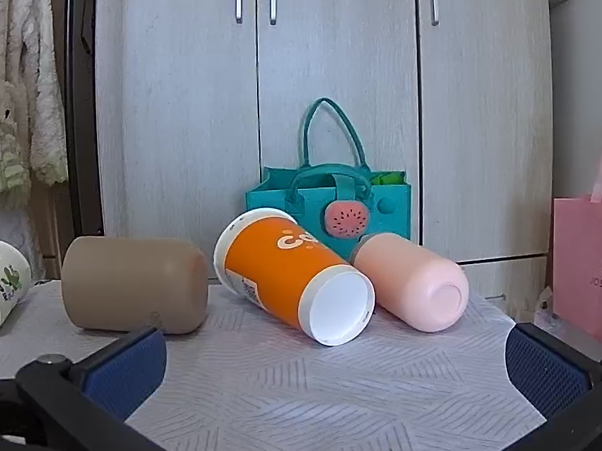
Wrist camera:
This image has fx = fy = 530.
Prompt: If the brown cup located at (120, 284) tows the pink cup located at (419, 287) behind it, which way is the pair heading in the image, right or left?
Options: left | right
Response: left

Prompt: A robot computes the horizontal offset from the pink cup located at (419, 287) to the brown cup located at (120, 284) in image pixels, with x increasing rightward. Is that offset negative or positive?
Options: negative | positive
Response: negative

